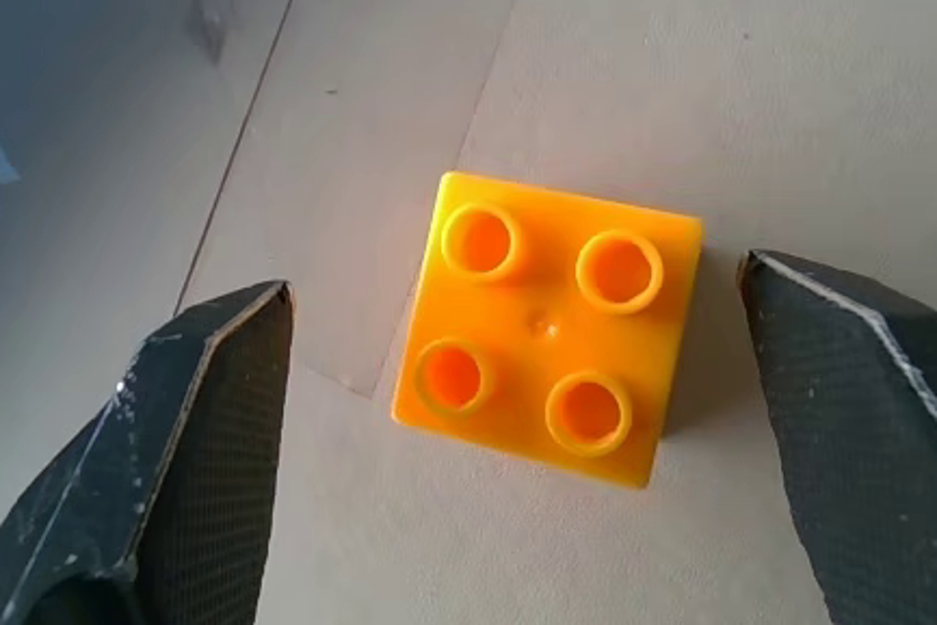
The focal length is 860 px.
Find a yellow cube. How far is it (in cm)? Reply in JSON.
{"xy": [550, 312], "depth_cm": 9.5}
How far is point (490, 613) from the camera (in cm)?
12.0
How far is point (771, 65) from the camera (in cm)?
11.7
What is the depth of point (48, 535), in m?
0.060
